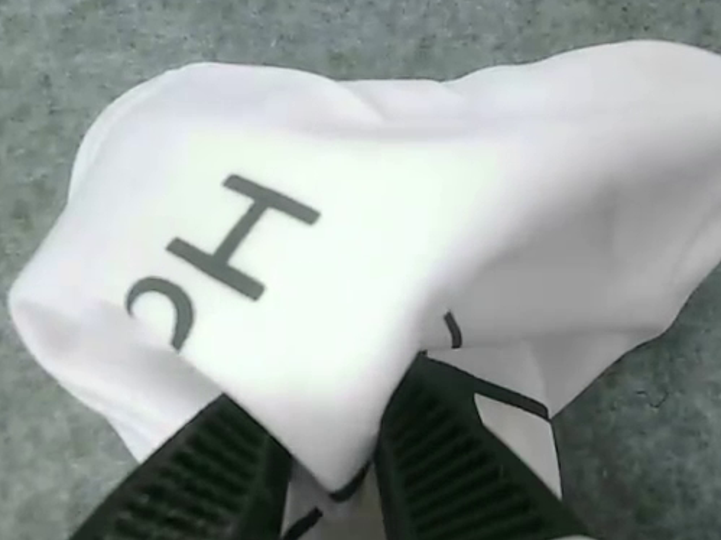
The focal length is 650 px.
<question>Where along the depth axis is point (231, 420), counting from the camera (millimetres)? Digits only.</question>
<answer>105</answer>
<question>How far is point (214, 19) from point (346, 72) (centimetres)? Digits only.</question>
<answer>3.7</answer>
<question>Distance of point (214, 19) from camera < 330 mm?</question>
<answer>Yes</answer>
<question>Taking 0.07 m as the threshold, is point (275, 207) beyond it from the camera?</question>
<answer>Yes</answer>
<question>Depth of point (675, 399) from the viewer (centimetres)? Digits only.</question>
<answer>14.7</answer>
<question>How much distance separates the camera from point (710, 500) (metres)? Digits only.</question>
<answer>0.142</answer>
